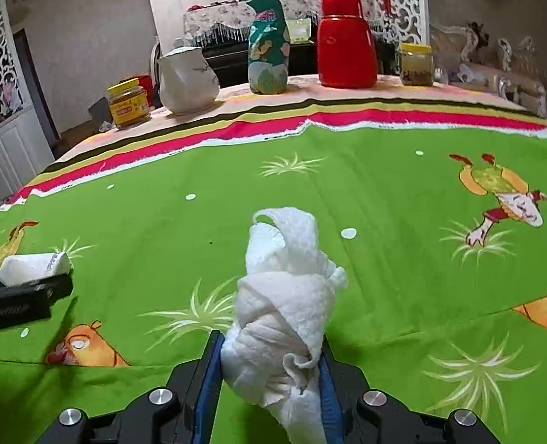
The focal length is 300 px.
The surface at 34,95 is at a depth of 290.4 centimeters.
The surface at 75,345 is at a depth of 16.0 centimeters.
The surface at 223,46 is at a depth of 197.4 centimeters.
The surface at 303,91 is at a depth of 61.7 centimeters.
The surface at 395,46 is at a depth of 202.5 centimeters.
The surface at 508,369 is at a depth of 11.2 centimeters.
